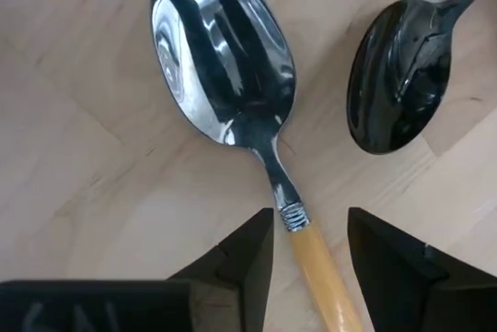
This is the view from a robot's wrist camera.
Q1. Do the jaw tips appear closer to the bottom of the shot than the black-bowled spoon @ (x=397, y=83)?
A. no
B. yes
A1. B

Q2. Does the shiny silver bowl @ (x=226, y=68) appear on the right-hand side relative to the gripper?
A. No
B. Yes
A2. A

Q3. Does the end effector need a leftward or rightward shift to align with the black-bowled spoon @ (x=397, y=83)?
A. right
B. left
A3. A

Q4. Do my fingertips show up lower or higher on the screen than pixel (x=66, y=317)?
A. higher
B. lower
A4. A

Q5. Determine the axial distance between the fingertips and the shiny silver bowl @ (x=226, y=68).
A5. 0.8 centimeters

